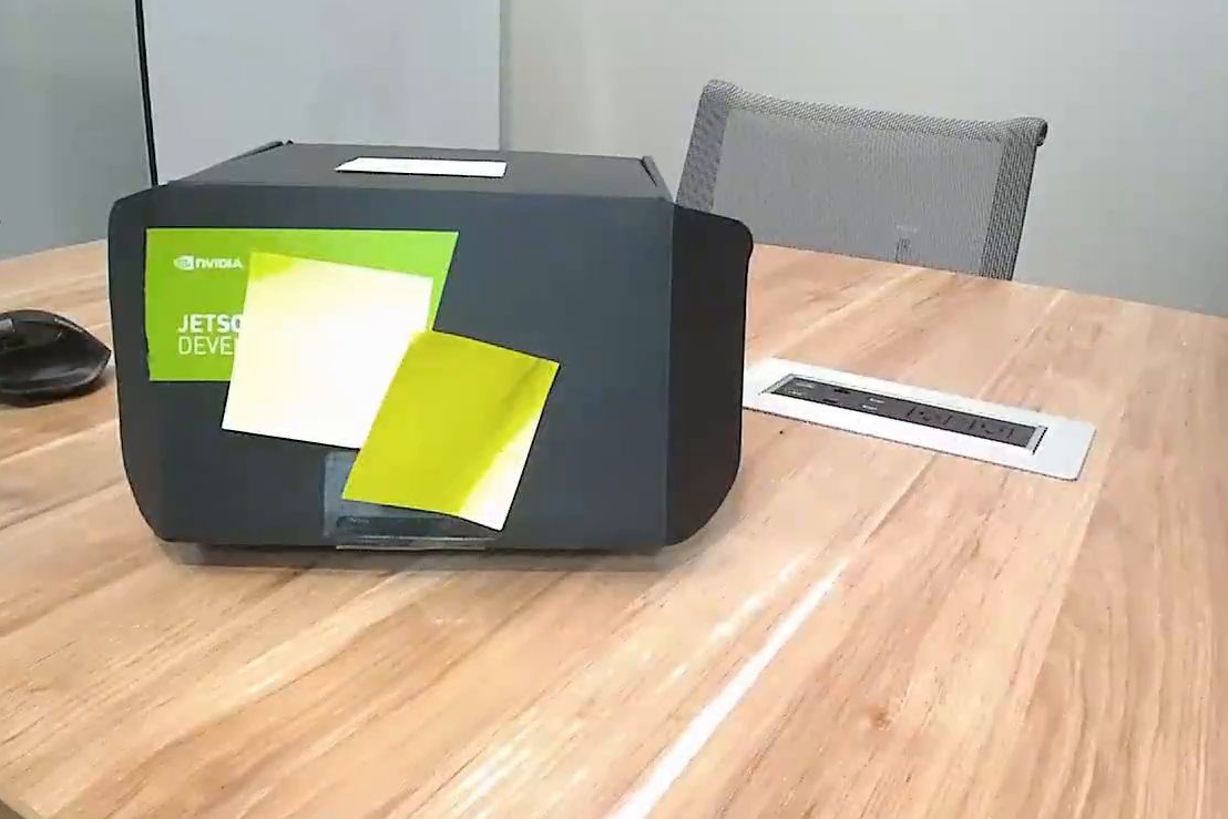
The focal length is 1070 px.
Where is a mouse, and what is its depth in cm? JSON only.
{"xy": [21, 355], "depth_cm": 63.3}
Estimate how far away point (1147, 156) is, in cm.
261.1
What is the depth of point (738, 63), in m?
2.985
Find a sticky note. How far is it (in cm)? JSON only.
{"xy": [454, 431], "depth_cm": 45.4}
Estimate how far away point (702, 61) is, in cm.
302.5
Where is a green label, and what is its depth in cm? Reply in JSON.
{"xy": [198, 278], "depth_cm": 43.7}
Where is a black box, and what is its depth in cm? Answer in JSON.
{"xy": [583, 272], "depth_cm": 45.3}
